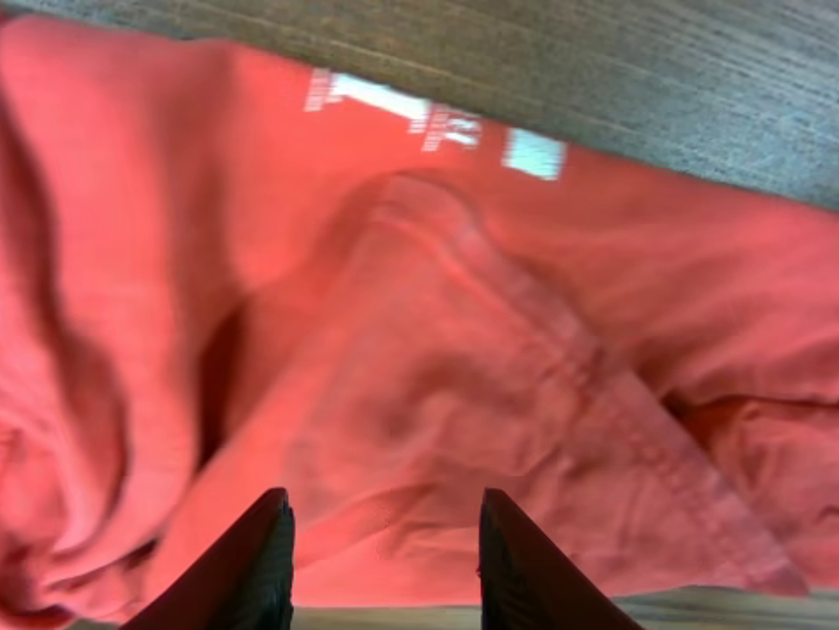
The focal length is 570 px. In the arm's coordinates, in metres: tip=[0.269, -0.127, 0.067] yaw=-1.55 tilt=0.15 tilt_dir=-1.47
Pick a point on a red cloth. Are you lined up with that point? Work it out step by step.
Red cloth: pixel (243, 298)
Going straight down, the gripper lands at: (353, 346)
Error right in the image ≈ -0.028 m
Error up in the image ≈ 0.012 m
Image right, in the arm's axes = (cos(yaw), sin(yaw)) = (cos(-1.55), sin(-1.55)) = (0.021, -1.000)
Image up, in the arm's axes = (-sin(yaw), cos(yaw)) = (1.000, 0.021)
Move = error right × image right + error up × image up = -0.028 × (0.021, -1.000) + 0.012 × (1.000, 0.021) = (0.011, 0.028) m
Target = tip + move = (0.269, -0.127) + (0.011, 0.028) = (0.280, -0.099) m
Length of the move = √(0.011² + 0.028²) = 0.030 m
Lined up (within 0.02 m)? 0.030 ≥ 0.02, so no
